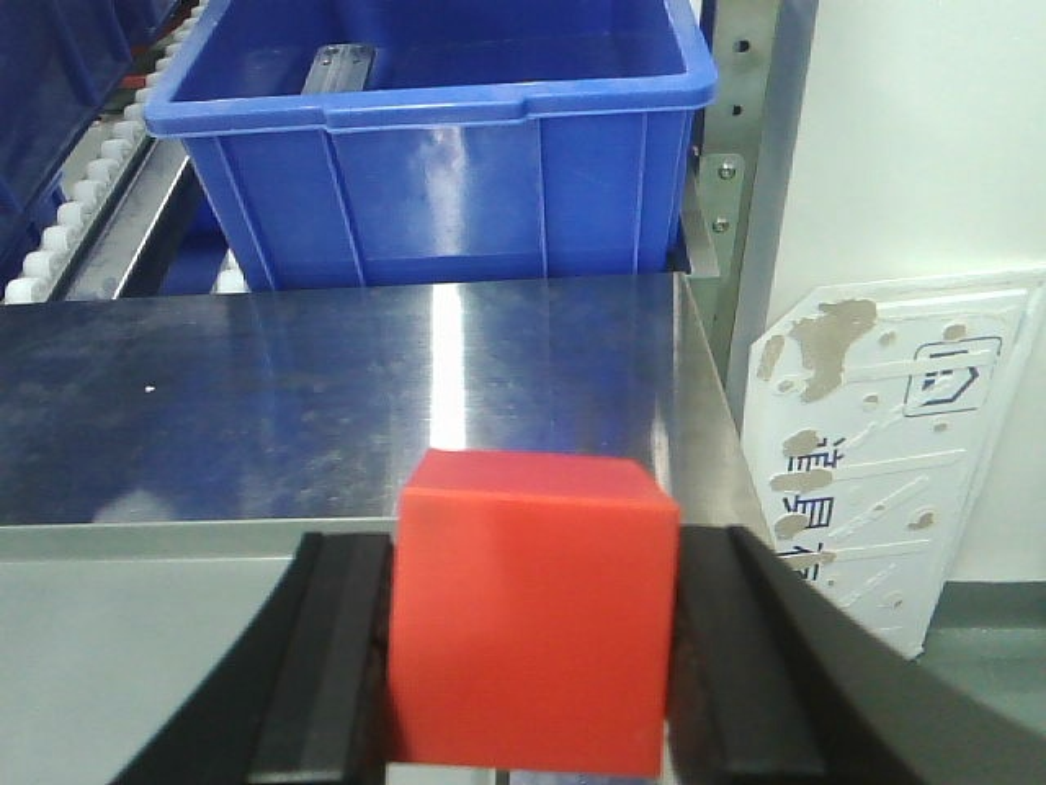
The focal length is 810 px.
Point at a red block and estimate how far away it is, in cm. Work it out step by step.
Position in the image: (535, 571)
Opposite edges: (393, 602), (670, 620)
Span in pixels = √((670 - 393)² + (620 - 602)²) = 278 px
Actual span ≈ 3.2 cm
Depth = focal length · actual span / span in pixels = 810 · 3.2 / 278 = 9.3 cm
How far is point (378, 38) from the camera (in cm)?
91.0
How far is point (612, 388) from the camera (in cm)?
48.7
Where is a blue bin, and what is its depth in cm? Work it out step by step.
Position in the image: (510, 146)
Opposite edges: (185, 145), (687, 145)
Span in pixels = 687 - 185 = 502 px
Actual span ≈ 31.9 cm
Depth = focal length · actual span / span in pixels = 810 · 31.9 / 502 = 51.5 cm
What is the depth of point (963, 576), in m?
1.196
